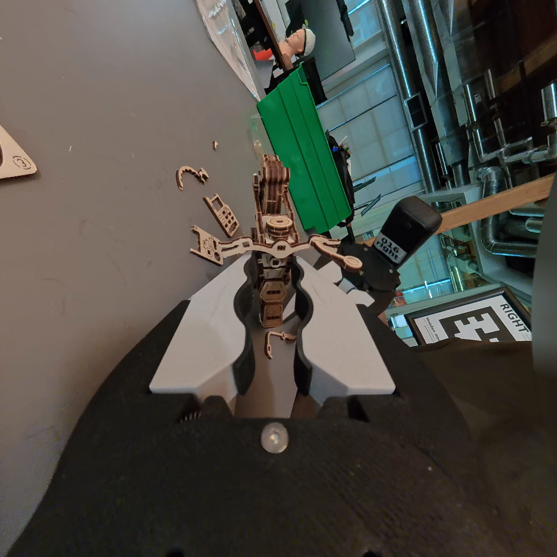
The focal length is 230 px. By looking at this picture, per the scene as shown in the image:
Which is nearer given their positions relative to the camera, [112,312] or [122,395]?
[122,395]

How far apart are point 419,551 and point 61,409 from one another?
99mm

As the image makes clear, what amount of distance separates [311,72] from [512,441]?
333.7cm

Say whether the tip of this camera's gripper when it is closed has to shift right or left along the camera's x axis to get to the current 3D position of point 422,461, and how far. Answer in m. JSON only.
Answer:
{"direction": "right", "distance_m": 0.029}

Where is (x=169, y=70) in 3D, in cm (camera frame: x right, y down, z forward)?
(-9.4, -18.0, 20.1)

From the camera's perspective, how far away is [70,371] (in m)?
0.080

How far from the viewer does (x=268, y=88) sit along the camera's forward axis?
2.775m

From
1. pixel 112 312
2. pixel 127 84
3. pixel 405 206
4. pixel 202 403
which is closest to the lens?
pixel 202 403

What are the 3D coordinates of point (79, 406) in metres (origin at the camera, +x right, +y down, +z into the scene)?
(-0.067, 0.043, 0.079)

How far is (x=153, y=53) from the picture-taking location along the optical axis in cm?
18.7

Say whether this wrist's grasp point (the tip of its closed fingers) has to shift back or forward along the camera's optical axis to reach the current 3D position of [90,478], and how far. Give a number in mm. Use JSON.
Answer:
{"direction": "back", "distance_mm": 105}

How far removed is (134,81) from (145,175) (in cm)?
7.4

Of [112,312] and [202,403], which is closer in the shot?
[202,403]

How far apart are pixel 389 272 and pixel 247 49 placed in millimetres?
631

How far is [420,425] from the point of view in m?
0.056

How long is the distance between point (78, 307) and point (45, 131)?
0.075 meters

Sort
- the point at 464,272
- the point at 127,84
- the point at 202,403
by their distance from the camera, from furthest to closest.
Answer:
the point at 464,272, the point at 127,84, the point at 202,403

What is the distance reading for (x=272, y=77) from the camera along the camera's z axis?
276.1 centimetres

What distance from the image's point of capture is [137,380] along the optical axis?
2.57 inches

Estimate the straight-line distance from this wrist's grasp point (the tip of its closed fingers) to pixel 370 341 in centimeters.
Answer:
8.9

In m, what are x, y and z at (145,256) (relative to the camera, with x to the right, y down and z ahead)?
(-0.069, -0.011, 0.121)

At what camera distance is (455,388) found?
25.5 cm

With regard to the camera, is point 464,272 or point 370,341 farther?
point 464,272

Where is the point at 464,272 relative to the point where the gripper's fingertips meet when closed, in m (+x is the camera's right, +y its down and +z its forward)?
(3.945, -0.106, 4.809)

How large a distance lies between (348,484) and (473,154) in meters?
5.197

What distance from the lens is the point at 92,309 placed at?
9.2 centimetres

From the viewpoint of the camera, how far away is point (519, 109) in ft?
9.776
